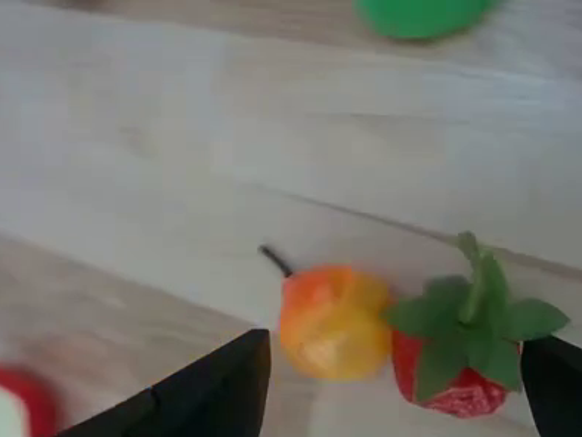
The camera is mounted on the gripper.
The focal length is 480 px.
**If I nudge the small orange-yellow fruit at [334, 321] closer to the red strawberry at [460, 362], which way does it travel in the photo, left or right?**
Right.

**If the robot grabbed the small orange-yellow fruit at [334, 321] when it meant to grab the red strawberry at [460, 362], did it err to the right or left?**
Left.

